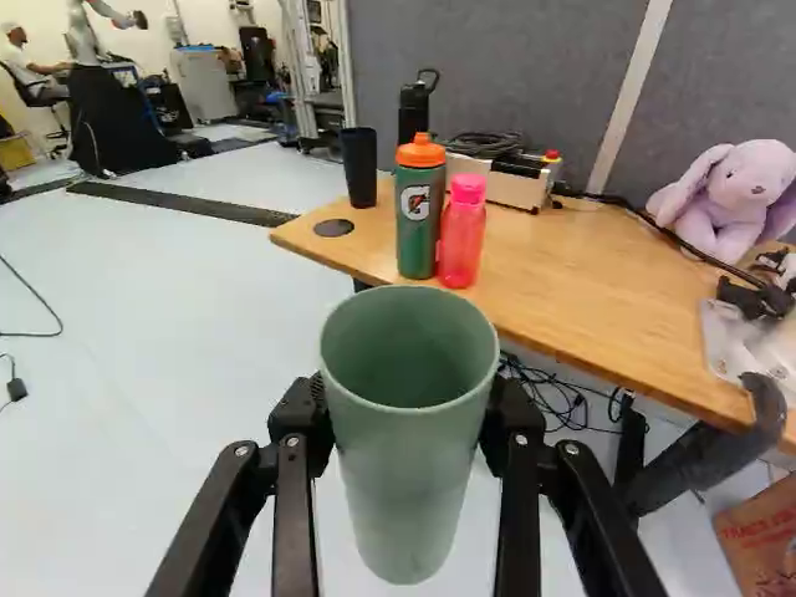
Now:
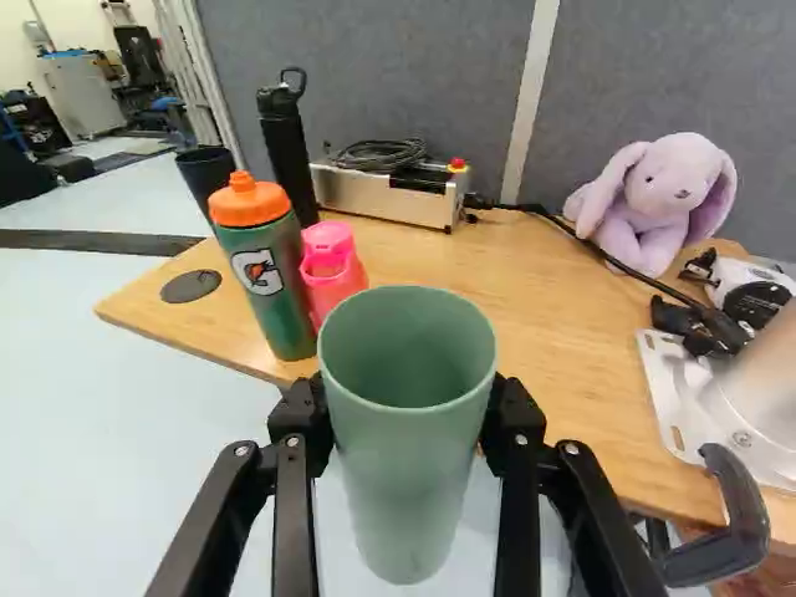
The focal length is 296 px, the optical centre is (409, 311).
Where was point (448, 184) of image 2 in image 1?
[542, 170]
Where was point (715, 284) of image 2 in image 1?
[781, 272]
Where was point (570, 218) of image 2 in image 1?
[651, 211]
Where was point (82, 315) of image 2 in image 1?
[202, 263]
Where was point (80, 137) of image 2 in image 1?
[199, 121]
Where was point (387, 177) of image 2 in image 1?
[489, 161]
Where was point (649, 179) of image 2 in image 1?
[730, 175]
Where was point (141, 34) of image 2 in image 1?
[260, 34]
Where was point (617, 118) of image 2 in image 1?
[708, 126]
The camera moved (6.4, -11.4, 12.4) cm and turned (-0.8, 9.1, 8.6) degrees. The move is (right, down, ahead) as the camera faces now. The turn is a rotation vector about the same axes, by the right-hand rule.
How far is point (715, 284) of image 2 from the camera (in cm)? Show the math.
Match in image 1: (781, 272)
Lens distortion: too large to triangulate
Depth by eye ~ 42.3 cm
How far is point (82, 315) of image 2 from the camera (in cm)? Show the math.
Match in image 1: (202, 263)
Lens distortion: too large to triangulate
Depth by eye ~ 132.4 cm
